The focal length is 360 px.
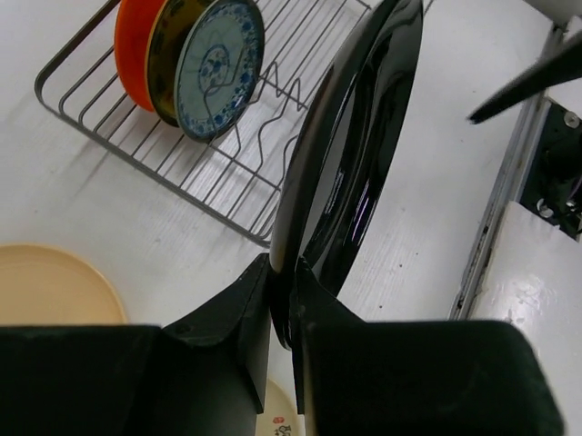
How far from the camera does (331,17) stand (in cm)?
50.0

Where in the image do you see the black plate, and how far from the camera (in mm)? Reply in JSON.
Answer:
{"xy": [355, 163], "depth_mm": 173}

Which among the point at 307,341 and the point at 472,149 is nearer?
the point at 307,341

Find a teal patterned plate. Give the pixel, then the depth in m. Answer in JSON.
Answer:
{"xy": [219, 68], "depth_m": 0.371}

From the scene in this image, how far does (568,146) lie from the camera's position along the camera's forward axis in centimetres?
51.2

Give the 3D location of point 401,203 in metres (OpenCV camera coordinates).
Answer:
(0.145, -0.026, 0.477)

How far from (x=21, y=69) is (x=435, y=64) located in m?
0.539

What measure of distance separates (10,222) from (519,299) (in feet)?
2.068

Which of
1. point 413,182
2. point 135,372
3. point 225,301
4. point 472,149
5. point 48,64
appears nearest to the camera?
point 135,372

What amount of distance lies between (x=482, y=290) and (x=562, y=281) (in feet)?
0.468

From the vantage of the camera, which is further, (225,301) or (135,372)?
(225,301)

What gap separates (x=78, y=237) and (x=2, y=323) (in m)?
0.103

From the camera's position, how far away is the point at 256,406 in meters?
0.087

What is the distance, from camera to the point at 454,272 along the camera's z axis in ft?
1.574

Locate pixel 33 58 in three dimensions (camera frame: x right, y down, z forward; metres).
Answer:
(-0.289, -0.183, 0.391)

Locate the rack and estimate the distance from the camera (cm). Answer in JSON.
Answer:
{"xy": [137, 136], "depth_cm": 40.3}

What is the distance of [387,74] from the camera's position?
151mm

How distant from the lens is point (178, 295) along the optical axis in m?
0.387

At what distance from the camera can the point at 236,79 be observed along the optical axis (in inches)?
16.03

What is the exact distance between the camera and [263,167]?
1.431 ft
